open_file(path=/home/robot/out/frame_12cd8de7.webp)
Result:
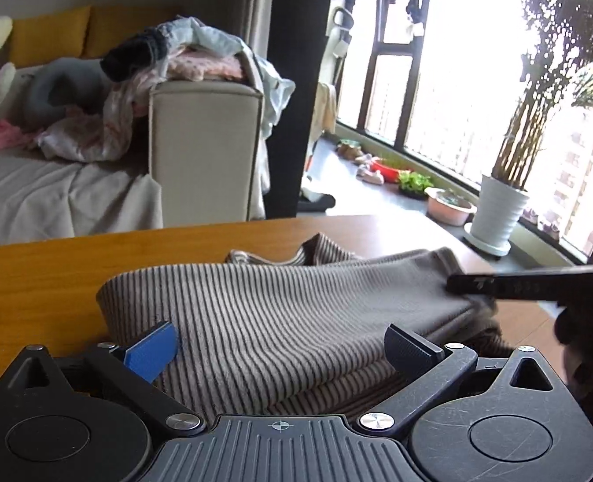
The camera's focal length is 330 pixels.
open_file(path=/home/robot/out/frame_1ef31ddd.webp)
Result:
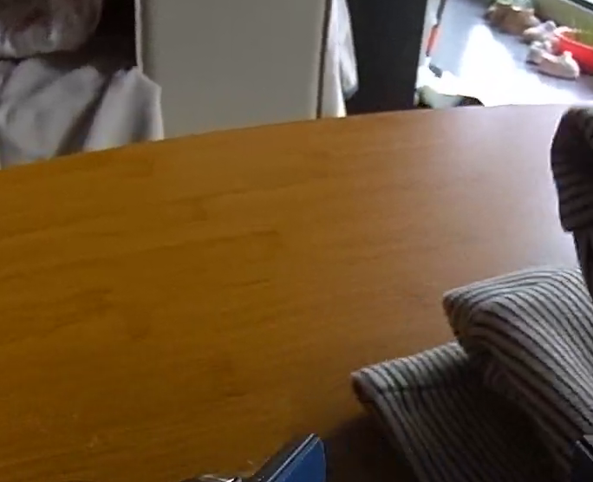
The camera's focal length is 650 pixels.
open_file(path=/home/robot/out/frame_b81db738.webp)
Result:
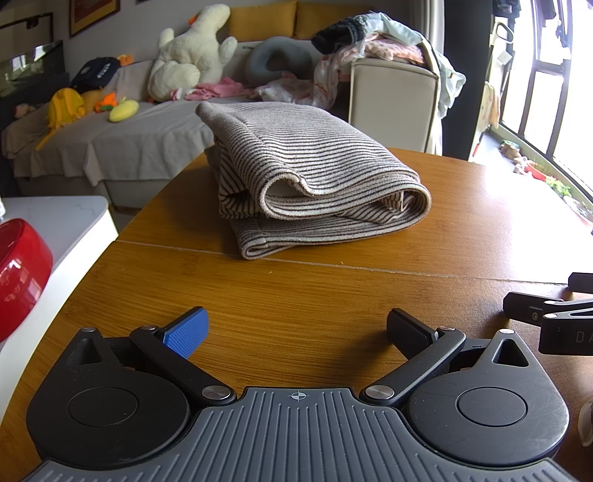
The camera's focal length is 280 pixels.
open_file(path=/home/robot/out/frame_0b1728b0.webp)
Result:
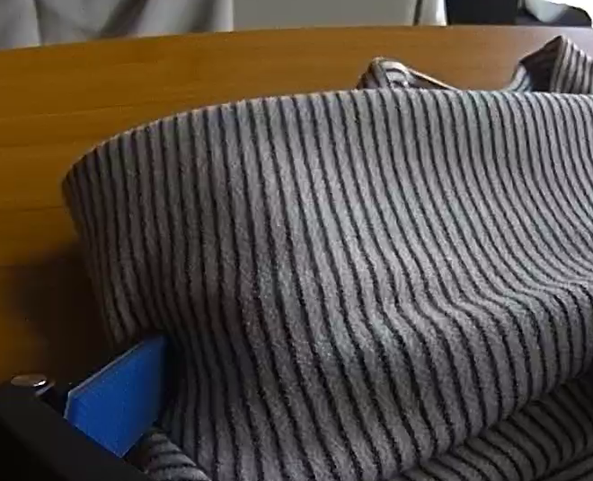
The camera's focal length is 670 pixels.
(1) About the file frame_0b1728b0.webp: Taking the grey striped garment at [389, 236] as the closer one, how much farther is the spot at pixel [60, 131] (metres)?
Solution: Around 0.11 metres
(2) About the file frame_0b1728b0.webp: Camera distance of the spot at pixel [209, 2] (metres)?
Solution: Around 0.64 metres
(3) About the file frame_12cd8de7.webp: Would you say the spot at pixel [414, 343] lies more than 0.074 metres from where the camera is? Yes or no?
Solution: Yes
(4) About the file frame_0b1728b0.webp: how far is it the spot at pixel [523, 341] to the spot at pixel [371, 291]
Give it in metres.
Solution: Around 0.03 metres
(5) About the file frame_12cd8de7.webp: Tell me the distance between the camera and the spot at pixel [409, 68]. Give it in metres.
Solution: Around 2.53 metres
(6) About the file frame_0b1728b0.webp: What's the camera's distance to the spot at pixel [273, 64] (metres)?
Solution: Around 0.29 metres
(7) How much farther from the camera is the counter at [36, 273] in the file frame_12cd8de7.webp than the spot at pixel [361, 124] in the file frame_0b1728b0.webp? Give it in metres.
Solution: 0.07 metres
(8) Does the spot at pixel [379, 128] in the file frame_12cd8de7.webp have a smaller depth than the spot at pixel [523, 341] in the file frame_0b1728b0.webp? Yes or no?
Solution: No
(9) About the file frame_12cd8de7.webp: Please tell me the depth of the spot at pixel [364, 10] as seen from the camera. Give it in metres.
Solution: Around 2.96 metres
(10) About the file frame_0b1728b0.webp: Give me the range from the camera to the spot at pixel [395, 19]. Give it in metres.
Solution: Around 0.70 metres
